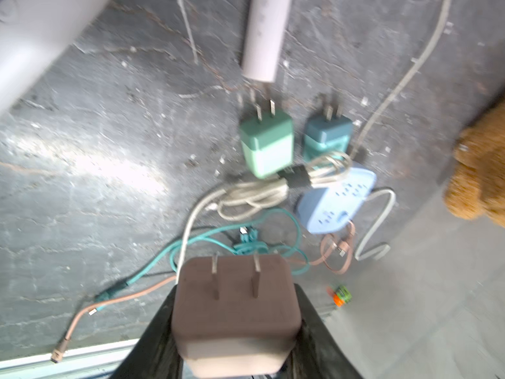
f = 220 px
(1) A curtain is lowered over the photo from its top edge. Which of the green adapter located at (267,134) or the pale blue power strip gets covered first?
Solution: The green adapter.
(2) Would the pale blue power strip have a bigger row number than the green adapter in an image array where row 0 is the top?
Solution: Yes.
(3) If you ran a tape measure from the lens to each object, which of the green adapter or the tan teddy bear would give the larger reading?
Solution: The tan teddy bear.
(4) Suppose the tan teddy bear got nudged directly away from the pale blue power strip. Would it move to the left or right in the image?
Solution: Right.
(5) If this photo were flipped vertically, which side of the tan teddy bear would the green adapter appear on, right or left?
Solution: Left.
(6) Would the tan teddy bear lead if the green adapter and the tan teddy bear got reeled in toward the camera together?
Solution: No.
